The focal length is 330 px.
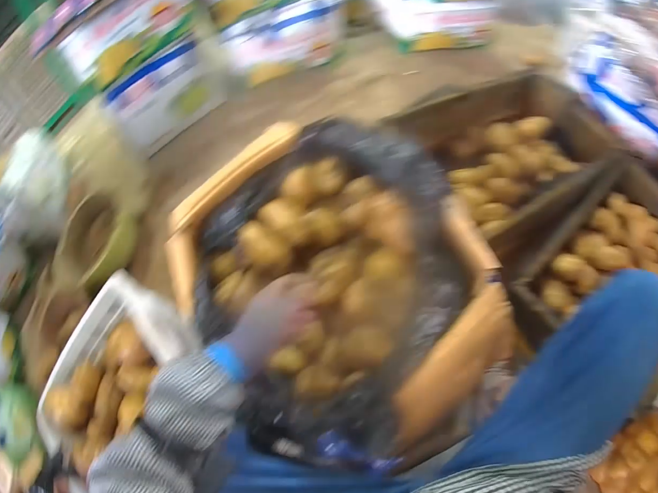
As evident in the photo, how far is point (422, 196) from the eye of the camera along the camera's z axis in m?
0.52

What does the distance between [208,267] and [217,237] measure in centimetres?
5.4

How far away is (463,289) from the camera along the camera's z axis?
0.43m

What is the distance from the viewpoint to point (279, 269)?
564 mm

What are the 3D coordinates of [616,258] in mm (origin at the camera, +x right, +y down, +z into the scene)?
(717, 13, 600)

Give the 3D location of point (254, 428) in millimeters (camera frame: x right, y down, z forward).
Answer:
(-112, 239, 388)

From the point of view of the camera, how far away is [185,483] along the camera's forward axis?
0.776ft

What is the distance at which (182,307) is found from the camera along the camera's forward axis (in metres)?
0.50

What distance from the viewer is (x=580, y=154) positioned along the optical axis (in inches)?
31.82

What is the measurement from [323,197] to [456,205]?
0.26 meters

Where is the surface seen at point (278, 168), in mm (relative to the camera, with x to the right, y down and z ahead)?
(-97, -144, 598)

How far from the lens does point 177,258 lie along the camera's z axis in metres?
0.54

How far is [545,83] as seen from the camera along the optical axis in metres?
0.82

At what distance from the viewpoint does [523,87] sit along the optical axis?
86.2 centimetres
